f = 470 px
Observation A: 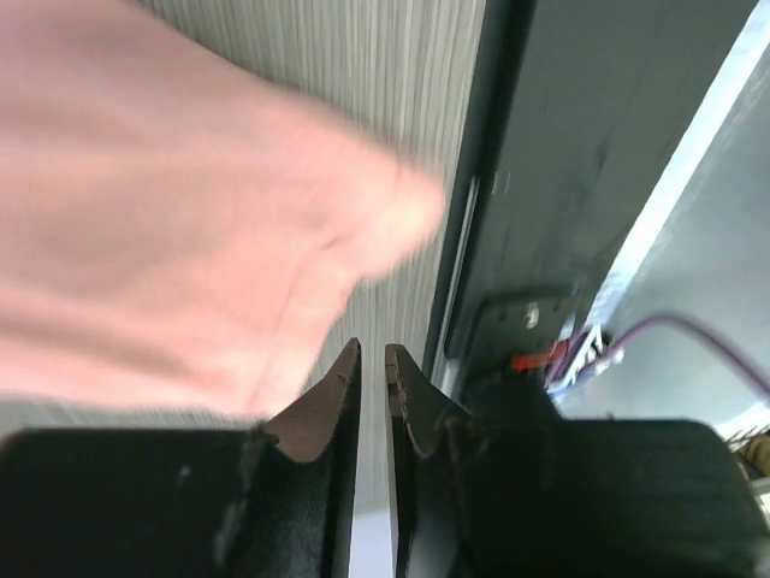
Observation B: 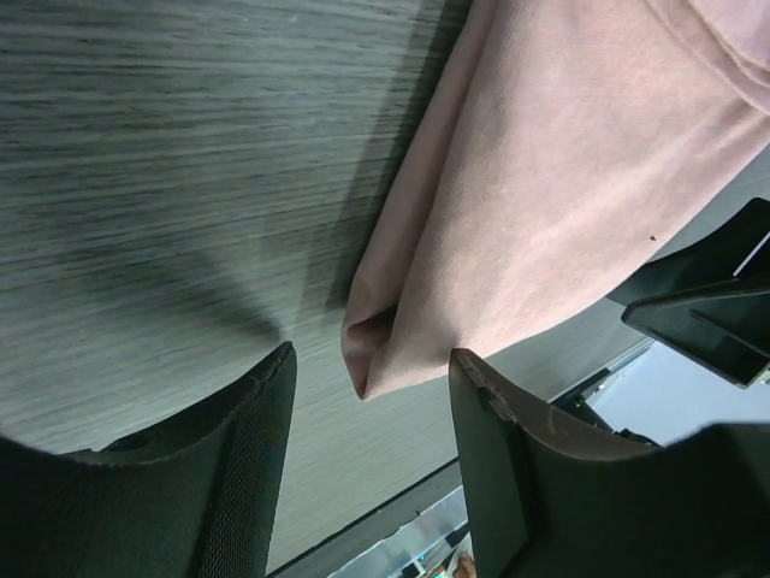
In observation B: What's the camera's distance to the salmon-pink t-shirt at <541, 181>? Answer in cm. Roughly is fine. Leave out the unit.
13
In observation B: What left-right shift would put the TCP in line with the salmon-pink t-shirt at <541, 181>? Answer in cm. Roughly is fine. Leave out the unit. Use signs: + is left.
-5
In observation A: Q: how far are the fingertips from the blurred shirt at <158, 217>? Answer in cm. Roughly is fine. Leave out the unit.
12
